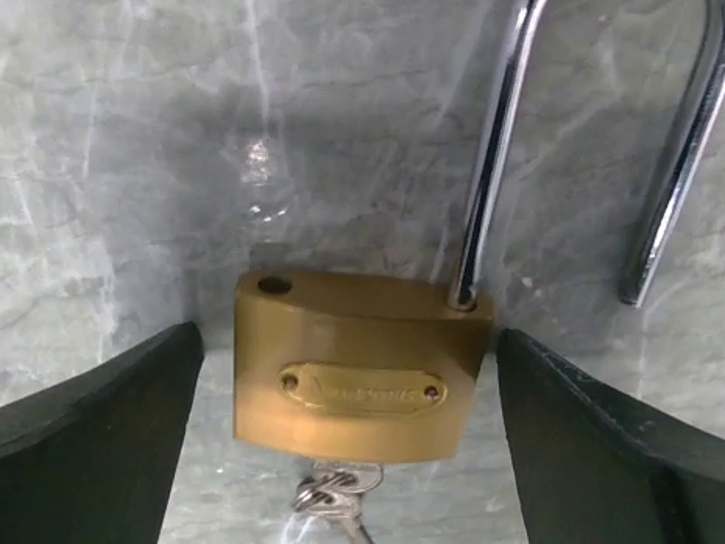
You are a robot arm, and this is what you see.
**nearer the camera? pixel [144, 502] or pixel [534, 326]**
Pixel [144, 502].

**how far away is pixel [722, 466] from the camera in this shot**
0.068 m.

**which one is more distant pixel [460, 321] or pixel [471, 518]**
Pixel [471, 518].

**How far is pixel [262, 105] from me, looking through this camera?**
0.123 m.

**Distance from pixel [144, 502] to pixel [722, 466]?**
0.097 m.

**Say the depth of pixel [315, 393].**
0.140 m.

